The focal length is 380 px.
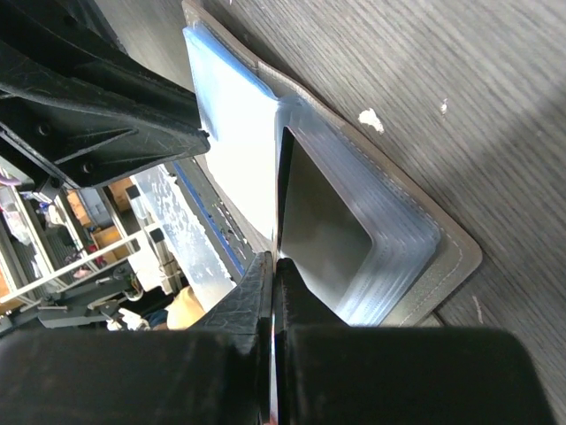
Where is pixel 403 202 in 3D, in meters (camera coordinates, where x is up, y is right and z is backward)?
(0.003, 0.035, -0.110)

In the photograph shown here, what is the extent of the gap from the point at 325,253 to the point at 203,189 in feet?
0.667

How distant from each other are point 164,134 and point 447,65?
0.140 m

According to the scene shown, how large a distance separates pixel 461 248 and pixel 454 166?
23mm

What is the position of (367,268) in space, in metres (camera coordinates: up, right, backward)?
(-0.020, 0.030, -0.135)

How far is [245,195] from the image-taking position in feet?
0.619

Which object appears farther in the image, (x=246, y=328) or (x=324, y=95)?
(x=324, y=95)

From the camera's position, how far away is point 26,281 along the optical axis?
11.332 feet

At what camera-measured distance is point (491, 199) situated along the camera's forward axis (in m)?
0.091

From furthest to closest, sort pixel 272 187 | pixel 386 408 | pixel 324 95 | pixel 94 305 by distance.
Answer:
pixel 94 305 → pixel 272 187 → pixel 324 95 → pixel 386 408

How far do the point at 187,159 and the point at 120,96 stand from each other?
0.540 ft

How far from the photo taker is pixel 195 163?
318mm

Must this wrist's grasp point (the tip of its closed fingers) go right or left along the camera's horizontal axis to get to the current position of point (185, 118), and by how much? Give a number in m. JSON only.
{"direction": "left", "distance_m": 0.047}

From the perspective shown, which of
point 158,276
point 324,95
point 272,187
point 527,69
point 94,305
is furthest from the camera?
point 158,276

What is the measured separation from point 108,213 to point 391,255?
3.909 metres

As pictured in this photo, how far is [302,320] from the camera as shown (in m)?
0.084

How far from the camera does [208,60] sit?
159mm

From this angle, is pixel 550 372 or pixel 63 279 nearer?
pixel 550 372

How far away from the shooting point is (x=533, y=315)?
0.314ft

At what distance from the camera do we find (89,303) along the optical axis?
929mm

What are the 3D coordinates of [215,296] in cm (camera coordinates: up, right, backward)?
(-12.3, -10.0, -56.2)

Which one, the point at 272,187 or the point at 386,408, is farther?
the point at 272,187

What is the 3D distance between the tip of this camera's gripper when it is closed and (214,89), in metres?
0.079

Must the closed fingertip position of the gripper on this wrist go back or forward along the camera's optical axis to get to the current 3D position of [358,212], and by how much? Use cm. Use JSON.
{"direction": "back", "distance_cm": 2.9}

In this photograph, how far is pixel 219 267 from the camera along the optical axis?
16.68 inches

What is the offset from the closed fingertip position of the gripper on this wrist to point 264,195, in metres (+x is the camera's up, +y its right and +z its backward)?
(0.027, -0.005, -0.020)

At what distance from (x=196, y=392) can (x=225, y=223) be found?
0.965 feet
